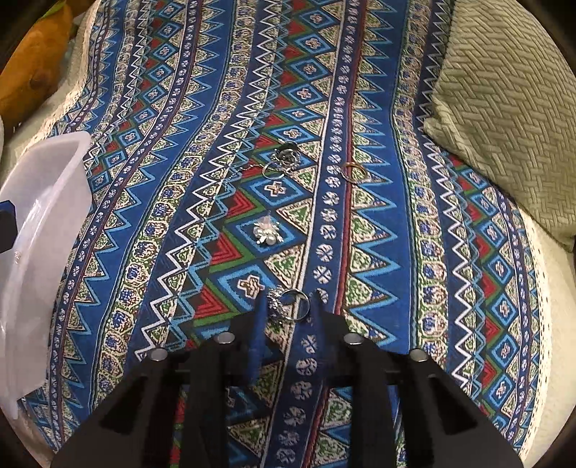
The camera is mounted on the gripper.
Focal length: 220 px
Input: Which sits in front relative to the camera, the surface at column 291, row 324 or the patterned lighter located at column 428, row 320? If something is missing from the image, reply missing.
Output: missing
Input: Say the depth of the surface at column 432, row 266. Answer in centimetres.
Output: 13.1 cm.
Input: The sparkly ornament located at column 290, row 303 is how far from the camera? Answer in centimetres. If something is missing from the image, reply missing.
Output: 12.4 cm.
